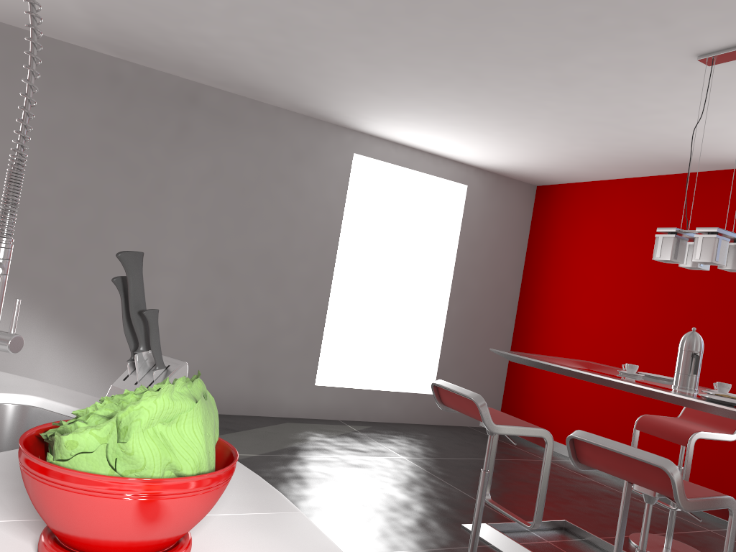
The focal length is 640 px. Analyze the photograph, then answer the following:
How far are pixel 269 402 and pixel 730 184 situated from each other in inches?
161

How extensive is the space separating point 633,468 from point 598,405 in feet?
12.7

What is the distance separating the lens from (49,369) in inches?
182

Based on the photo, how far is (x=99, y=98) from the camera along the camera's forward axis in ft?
15.3

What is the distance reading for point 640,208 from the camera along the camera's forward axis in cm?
562

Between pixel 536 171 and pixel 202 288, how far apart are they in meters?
3.30

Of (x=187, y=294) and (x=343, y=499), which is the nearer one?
(x=343, y=499)

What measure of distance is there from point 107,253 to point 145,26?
1.70 m

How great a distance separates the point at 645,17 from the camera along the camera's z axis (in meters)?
2.82

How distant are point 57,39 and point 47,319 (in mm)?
1990

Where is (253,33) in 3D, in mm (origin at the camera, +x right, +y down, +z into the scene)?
(-680, -1440, 3783)

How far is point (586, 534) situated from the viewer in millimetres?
3650

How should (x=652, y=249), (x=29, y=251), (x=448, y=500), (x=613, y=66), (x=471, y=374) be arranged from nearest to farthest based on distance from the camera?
1. (x=613, y=66)
2. (x=448, y=500)
3. (x=29, y=251)
4. (x=652, y=249)
5. (x=471, y=374)

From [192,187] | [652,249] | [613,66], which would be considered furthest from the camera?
[652,249]

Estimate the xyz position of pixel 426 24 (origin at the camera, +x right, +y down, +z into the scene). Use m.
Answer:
(0.30, -1.29, 3.26)

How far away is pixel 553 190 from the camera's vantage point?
6561mm

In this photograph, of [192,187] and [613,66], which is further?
[192,187]

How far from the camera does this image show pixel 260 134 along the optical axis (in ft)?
17.3

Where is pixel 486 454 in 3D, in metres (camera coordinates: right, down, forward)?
(0.54, 0.81, 2.89)

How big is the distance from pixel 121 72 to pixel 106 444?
471 centimetres

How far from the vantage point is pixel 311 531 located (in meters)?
0.85

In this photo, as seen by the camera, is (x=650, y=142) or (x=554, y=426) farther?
(x=554, y=426)

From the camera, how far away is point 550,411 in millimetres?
6145
